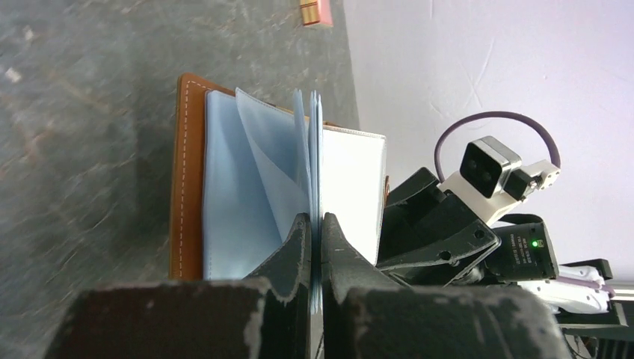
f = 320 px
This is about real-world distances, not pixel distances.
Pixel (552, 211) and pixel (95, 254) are 0.83 m apart.
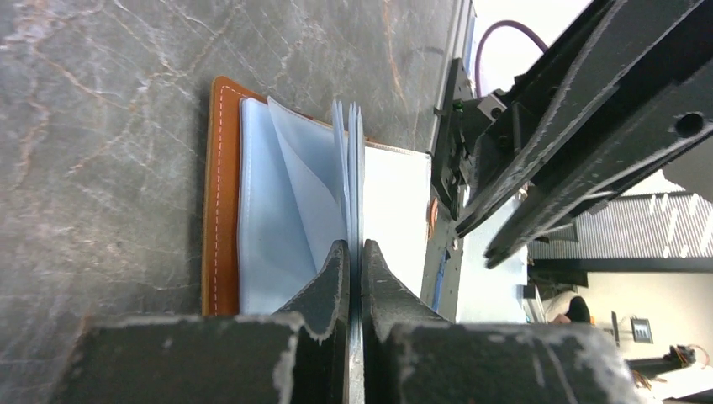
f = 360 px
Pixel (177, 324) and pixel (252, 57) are 0.15 m apart.
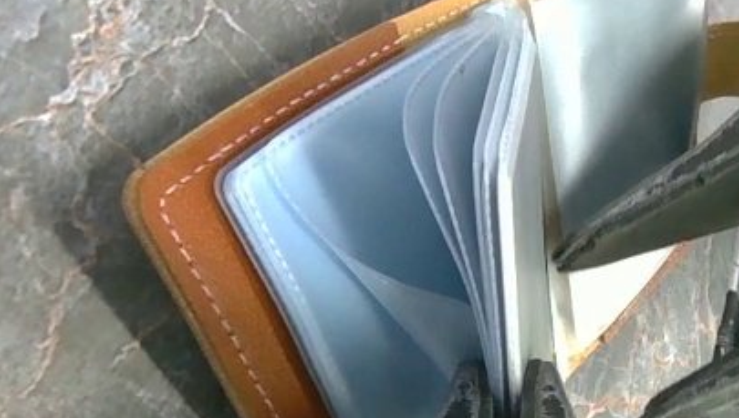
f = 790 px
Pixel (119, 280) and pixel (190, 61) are 0.04 m apart.
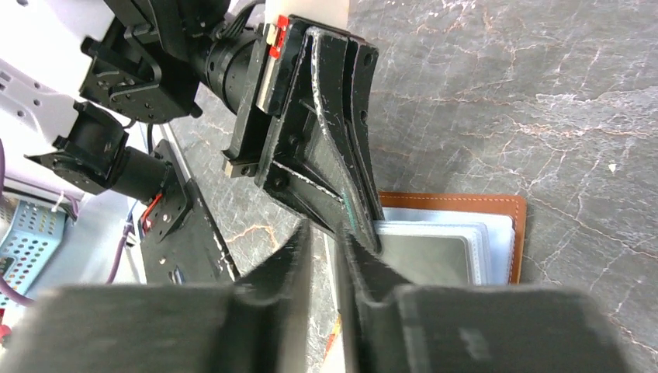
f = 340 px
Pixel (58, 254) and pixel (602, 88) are 0.85 m apart.
